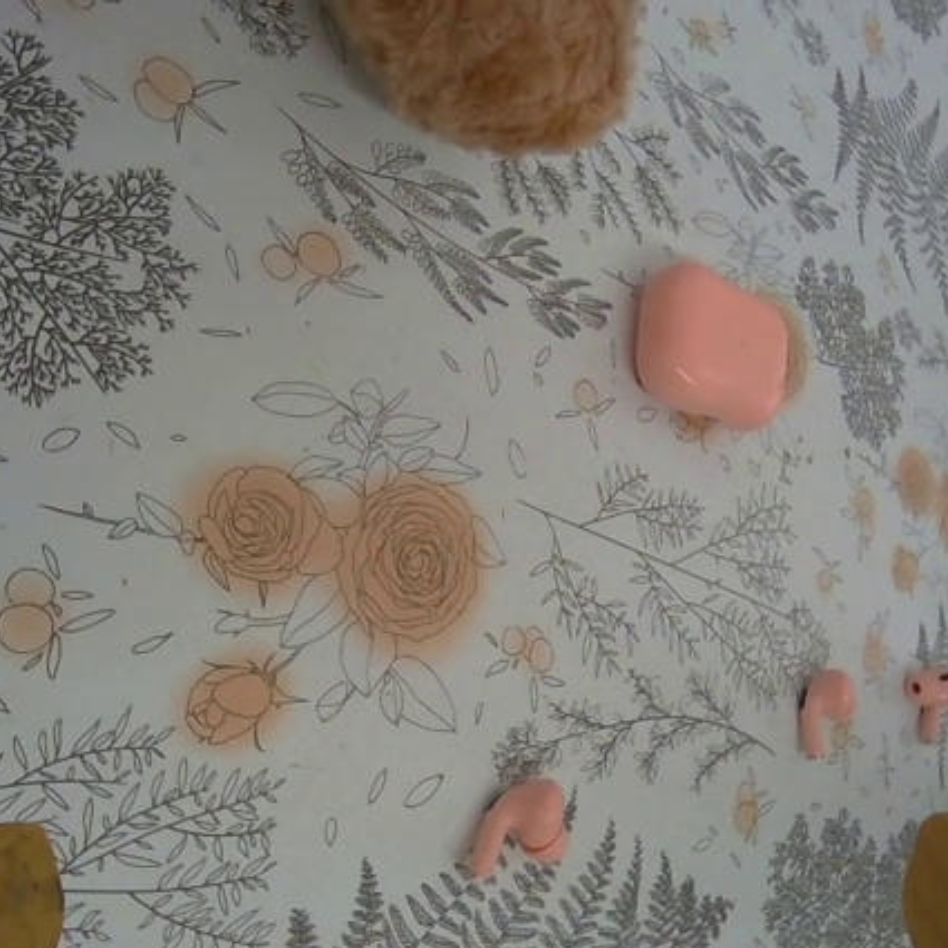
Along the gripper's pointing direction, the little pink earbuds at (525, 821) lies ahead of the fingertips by 10.3 centimetres.
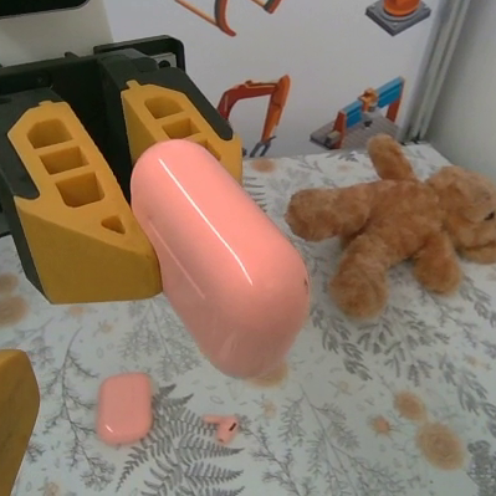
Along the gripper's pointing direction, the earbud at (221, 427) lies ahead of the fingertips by 21.6 centimetres.
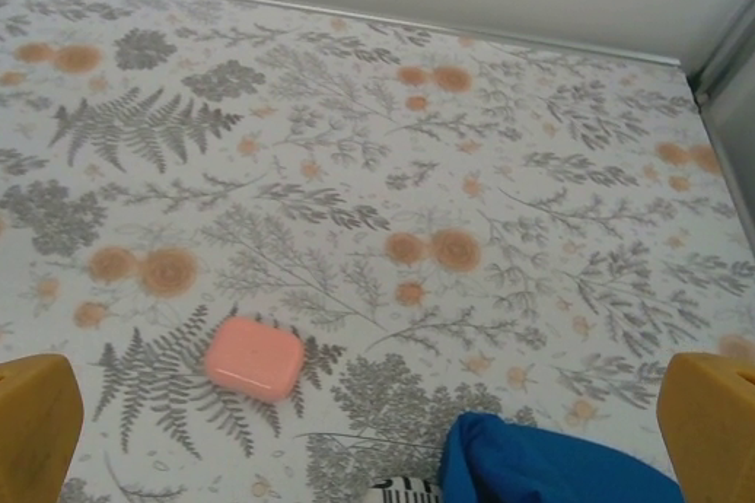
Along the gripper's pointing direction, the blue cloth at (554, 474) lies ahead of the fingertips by 14.5 centimetres.
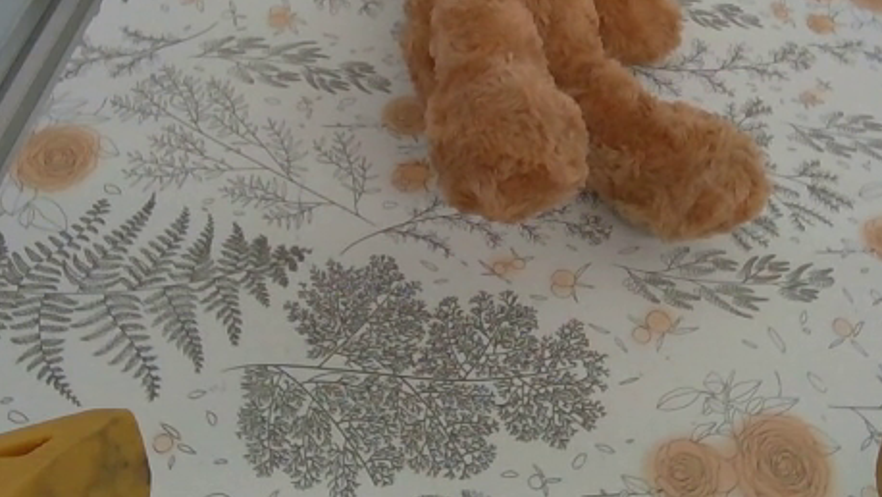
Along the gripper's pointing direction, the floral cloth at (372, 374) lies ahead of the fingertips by 18.5 centimetres.
